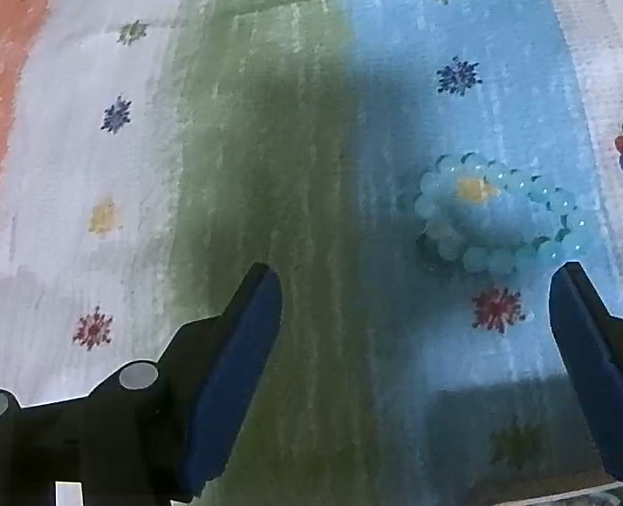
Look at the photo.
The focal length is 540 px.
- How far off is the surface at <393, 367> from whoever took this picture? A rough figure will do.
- The camera is separated from the surface at <393, 367> by 0.21 meters.
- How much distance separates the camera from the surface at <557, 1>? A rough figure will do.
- The range from the camera to the surface at <557, 1> is 0.24 meters.
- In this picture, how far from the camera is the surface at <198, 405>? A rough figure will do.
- From the viewpoint of this photo, the surface at <198, 405> is 0.08 meters away.
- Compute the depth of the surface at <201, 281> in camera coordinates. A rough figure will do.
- From the lens, the surface at <201, 281> is about 0.24 meters away.
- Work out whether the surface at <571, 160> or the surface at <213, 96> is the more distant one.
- In this photo, of the surface at <571, 160> and the surface at <213, 96>, the more distant one is the surface at <213, 96>.
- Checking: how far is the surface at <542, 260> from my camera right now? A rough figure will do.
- From the viewpoint of this photo, the surface at <542, 260> is 0.21 meters away.
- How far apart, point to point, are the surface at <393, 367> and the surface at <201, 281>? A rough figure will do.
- Between the surface at <393, 367> and the surface at <201, 281>, the distance is 0.09 meters.
